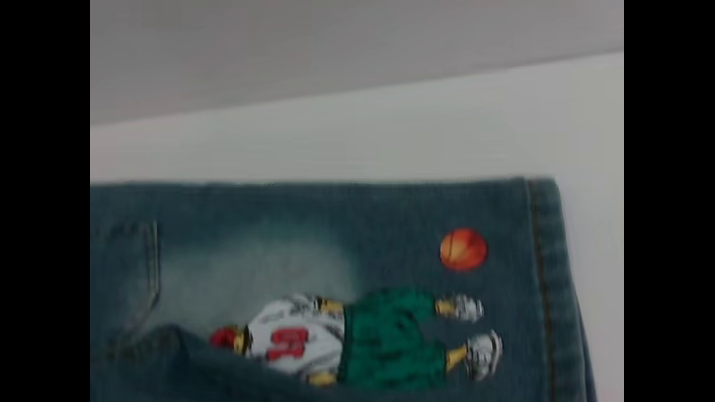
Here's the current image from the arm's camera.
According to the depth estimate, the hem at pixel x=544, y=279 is 32.0 centimeters from the camera.
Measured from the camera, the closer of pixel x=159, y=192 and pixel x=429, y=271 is pixel x=429, y=271.
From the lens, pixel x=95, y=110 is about 52.4 centimeters away.
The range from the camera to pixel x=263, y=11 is 42.5 centimeters.
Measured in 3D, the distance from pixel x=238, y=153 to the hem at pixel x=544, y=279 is 24.4 centimeters.
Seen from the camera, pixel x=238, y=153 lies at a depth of 45.8 centimeters.
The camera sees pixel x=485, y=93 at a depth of 42.3 centimeters.
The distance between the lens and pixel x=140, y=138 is 50.4 centimeters.
